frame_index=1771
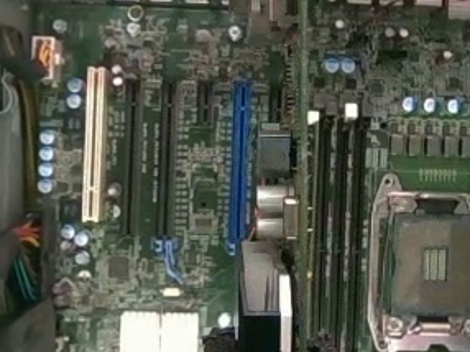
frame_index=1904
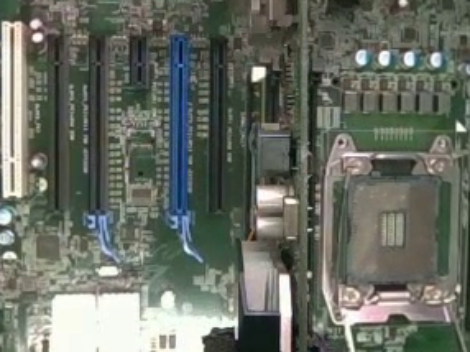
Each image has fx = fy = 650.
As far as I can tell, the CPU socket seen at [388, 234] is 353 mm from the camera.
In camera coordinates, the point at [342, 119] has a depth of 347 mm.
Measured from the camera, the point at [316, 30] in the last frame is 342 mm away.
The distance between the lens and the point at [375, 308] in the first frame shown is 376 mm.
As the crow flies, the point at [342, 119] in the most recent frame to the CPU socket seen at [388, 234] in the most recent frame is 68 mm.
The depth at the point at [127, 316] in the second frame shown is 338 mm.
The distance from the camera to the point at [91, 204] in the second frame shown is 333 mm.
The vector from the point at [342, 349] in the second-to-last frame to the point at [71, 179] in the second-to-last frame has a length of 183 mm.
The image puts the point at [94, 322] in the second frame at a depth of 336 mm.
